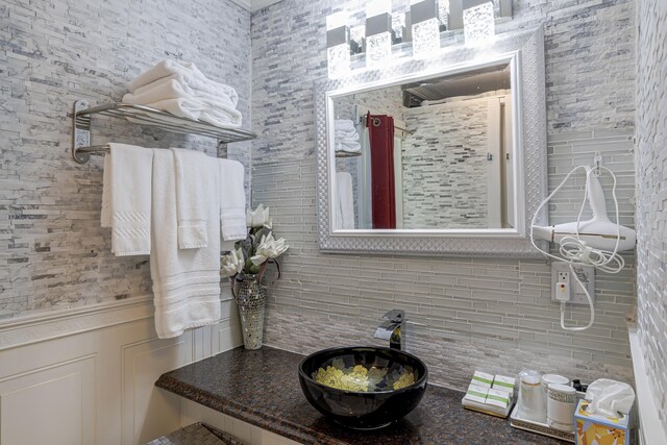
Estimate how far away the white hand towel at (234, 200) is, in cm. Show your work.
Edge pixels: (231, 159), (233, 241)
Actual size: about 33.1 cm
Apparent size = sqrt((233 - 231)^2 + (241 - 159)^2) = 82 px
Focal length: about 400 px
Depth = focal length * actual size / apparent size = 400 * 33.1 / 82 = 161.5 cm
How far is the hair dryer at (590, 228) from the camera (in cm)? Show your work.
Edge pixels: (533, 230), (635, 231)
Actual size: about 27.2 cm
Apparent size = sqrt((635 - 533)^2 + (231 - 230)^2) = 102 px
Depth = focal length * actual size / apparent size = 400 * 27.2 / 102 = 106.7 cm
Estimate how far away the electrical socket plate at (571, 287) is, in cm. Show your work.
Edge pixels: (550, 283), (594, 283)
Actual size: about 13.0 cm
Apparent size = 594 - 550 = 44 px
Depth = focal length * actual size / apparent size = 400 * 13.0 / 44 = 118.2 cm
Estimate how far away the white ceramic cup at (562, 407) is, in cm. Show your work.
Edge pixels: (562, 384), (562, 430)
Actual size: about 12.4 cm
Apparent size = 430 - 384 = 46 px
Depth = focal length * actual size / apparent size = 400 * 12.4 / 46 = 107.8 cm
